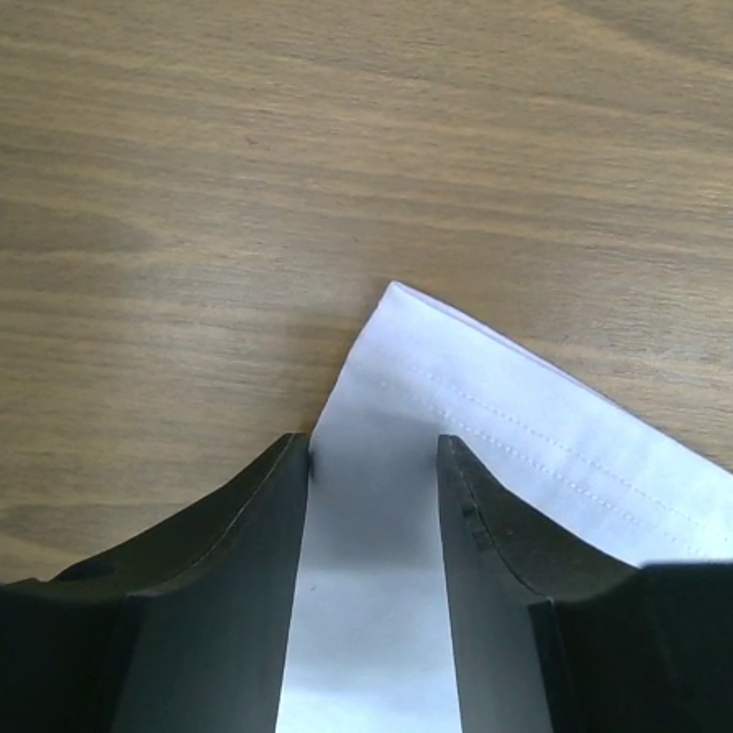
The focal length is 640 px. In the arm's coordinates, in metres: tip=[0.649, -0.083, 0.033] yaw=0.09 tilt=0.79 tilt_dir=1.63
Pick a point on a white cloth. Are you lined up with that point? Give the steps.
White cloth: at (369, 678)
Going straight down, the gripper lands at: (370, 443)
Offset right in the image ≈ -0.001 m
Offset up in the image ≈ -0.061 m
Image right, in the arm's axes = (cos(yaw), sin(yaw)) = (cos(0.09), sin(0.09)) = (0.996, 0.090)
Image up, in the arm's axes = (-sin(yaw), cos(yaw)) = (-0.090, 0.996)
Move = offset right * image right + offset up * image up = -0.001 * (0.996, 0.090) + (-0.061) * (-0.090, 0.996) = (0.004, -0.061) m
New position = tip + move = (0.649, -0.083) + (0.004, -0.061) = (0.653, -0.144) m
Distance to move = sqrt(0.004^2 + (-0.061)^2) = 0.061 m
Lined up (within 0.02 m)? 0.061 >= 0.02, so no
